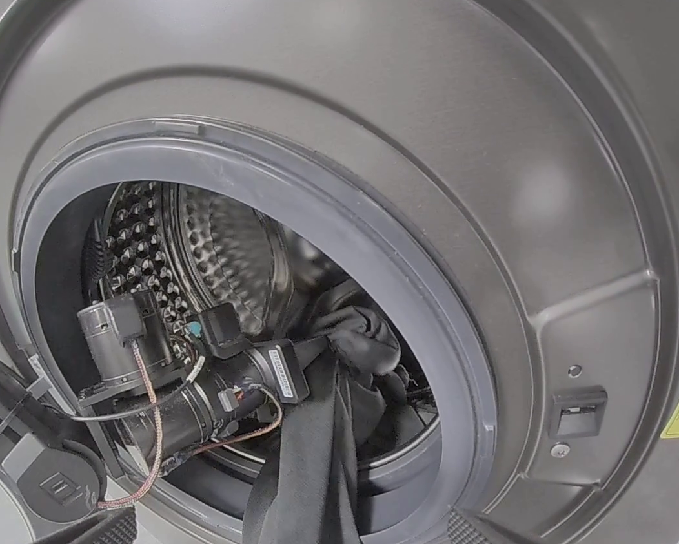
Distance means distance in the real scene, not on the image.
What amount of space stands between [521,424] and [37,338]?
12.41 inches

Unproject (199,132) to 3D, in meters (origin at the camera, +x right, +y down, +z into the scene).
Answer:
(-0.043, -0.047, 0.102)

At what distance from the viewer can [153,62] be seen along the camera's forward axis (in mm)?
100

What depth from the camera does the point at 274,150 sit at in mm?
100

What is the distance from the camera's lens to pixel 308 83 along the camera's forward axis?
94 mm

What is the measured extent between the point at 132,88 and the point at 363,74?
84 millimetres

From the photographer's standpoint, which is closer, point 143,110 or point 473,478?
point 143,110

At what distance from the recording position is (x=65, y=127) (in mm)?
120

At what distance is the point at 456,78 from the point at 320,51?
0.121 feet

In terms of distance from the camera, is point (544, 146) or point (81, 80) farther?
point (81, 80)

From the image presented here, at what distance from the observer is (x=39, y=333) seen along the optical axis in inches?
7.40

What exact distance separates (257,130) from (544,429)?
153mm

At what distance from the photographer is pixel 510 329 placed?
4.22 inches

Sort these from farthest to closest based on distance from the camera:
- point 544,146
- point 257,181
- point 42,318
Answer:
point 42,318 → point 257,181 → point 544,146

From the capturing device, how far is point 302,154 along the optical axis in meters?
0.101

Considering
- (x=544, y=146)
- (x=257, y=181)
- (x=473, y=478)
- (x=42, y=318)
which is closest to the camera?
(x=544, y=146)

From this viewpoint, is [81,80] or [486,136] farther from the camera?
[81,80]

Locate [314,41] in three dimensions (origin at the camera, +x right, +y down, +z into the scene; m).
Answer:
(-0.005, -0.065, 0.088)

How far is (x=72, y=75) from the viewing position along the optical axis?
0.107 m

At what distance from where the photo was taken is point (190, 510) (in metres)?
0.259

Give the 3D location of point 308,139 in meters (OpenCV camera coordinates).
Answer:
(-0.008, -0.040, 0.100)

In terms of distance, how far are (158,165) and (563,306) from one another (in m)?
0.143

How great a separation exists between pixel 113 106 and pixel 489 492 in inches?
9.55
